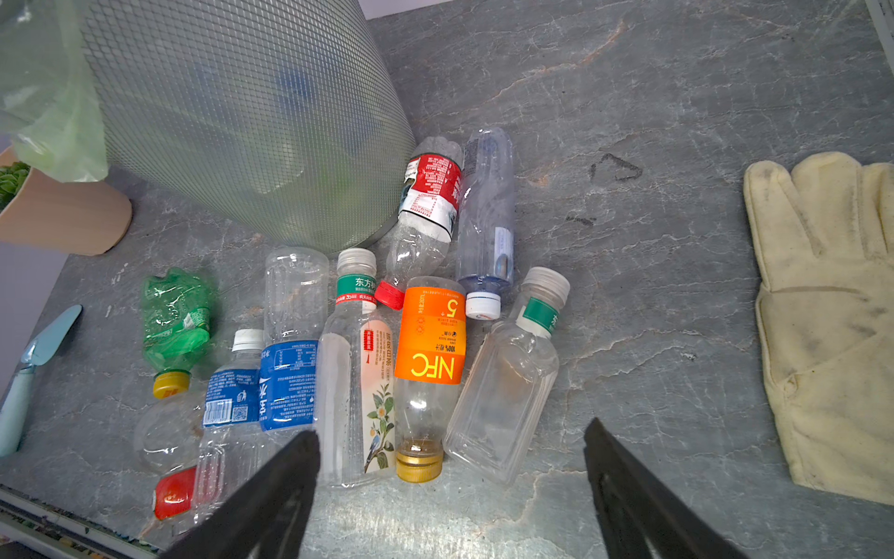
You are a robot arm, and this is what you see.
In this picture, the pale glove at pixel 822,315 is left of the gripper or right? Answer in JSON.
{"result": "right"}

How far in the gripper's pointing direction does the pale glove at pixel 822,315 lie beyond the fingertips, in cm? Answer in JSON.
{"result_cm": 12.8}

